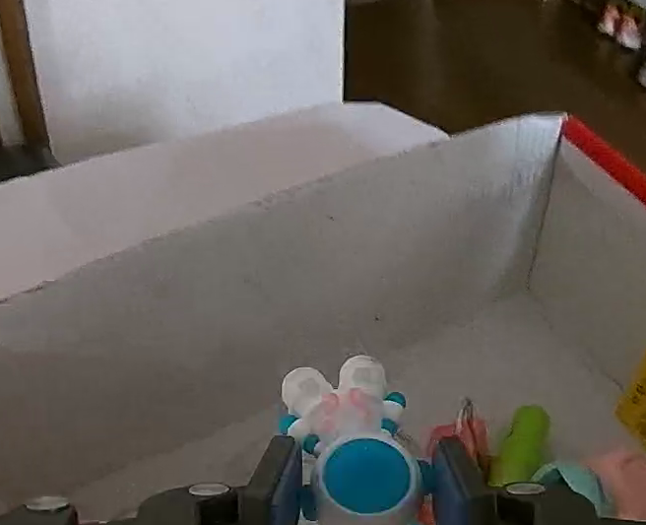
### Range to the point at [457, 70]?
Close to 208.5 cm.

### Work out how far the point at [106, 38] is from the camera's viewpoint.
Close to 107.9 cm.

### If I'm looking through this camera, how far away is the point at [630, 83]?
About 206.3 cm from the camera.

### What's the depth to the point at [171, 334]?
27.3 cm, roughly.

### how far away is the point at [510, 75] from the camera in this shot
About 207.2 cm.

